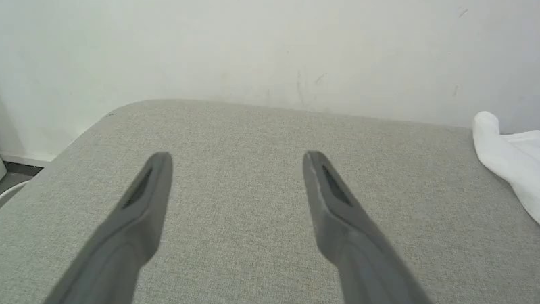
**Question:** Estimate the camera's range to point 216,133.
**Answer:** 405 mm

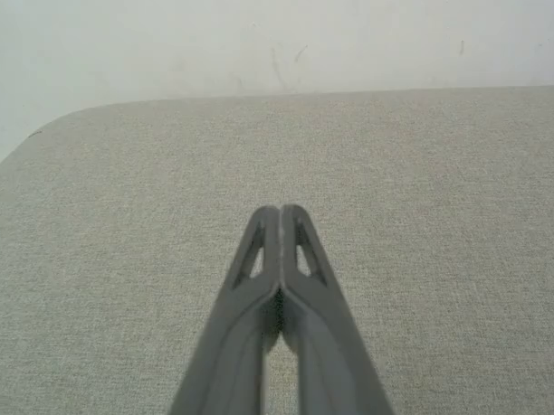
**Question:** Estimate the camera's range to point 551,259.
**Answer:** 265 mm

